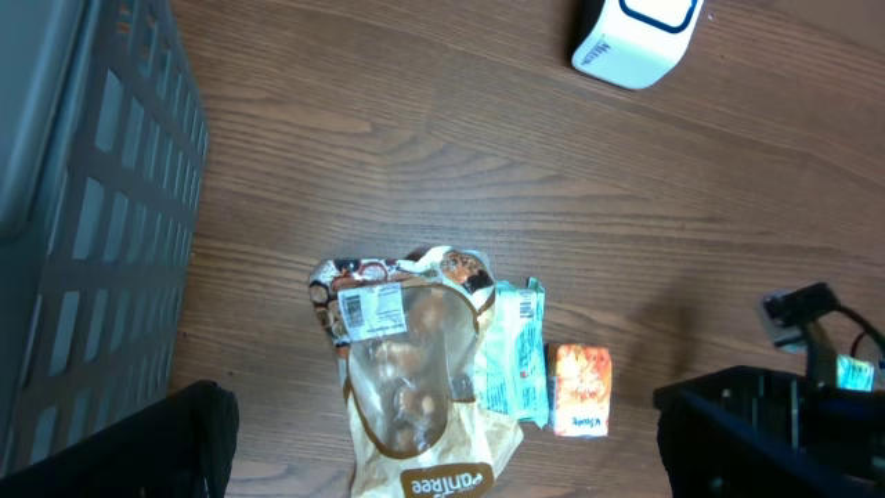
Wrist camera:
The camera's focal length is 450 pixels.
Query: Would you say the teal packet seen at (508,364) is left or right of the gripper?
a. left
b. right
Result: b
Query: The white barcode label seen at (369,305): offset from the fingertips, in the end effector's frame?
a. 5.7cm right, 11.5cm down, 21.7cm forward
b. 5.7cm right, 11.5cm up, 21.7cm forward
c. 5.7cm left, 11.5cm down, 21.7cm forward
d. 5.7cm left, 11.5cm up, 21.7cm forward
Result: c
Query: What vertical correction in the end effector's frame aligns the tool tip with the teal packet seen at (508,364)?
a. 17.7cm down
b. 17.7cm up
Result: a
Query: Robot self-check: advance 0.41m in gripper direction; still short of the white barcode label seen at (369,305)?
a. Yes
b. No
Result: b
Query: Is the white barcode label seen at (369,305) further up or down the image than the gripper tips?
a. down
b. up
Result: b
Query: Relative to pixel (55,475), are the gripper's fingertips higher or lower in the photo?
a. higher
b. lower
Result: a
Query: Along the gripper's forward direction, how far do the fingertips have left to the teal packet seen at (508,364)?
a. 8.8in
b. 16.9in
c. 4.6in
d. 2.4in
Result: a
